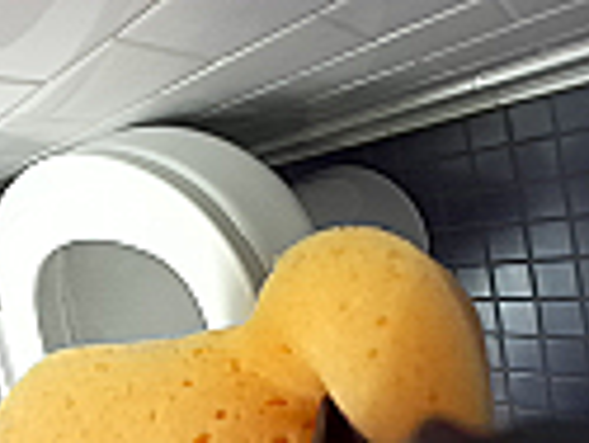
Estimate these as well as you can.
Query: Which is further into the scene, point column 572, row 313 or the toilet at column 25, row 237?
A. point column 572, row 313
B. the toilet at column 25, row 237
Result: A
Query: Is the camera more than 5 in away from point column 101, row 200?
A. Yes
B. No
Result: A
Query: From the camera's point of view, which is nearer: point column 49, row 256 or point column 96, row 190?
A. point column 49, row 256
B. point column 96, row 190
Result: B
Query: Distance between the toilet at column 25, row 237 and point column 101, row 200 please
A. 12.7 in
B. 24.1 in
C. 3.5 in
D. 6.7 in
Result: D
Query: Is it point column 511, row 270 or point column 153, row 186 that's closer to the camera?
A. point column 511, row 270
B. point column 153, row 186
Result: B
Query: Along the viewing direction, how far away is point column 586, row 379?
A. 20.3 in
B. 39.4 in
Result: A
